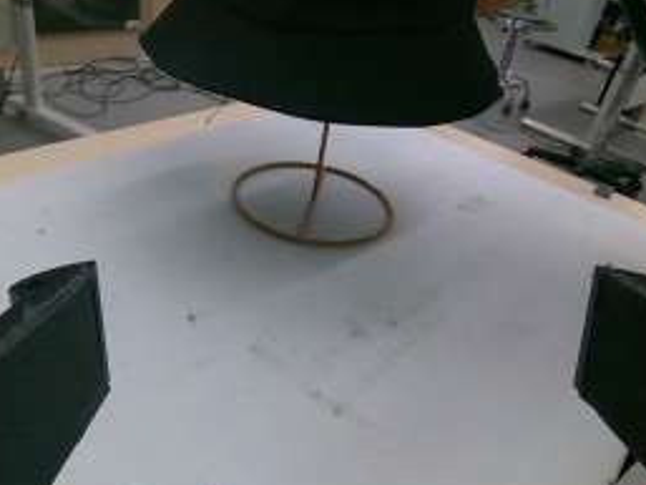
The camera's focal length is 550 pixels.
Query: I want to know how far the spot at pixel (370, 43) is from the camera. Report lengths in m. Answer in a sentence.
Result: The camera is 0.375 m from the spot at pixel (370, 43).
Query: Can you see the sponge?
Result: nope
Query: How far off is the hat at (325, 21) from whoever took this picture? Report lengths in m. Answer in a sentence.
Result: The depth is 0.369 m.
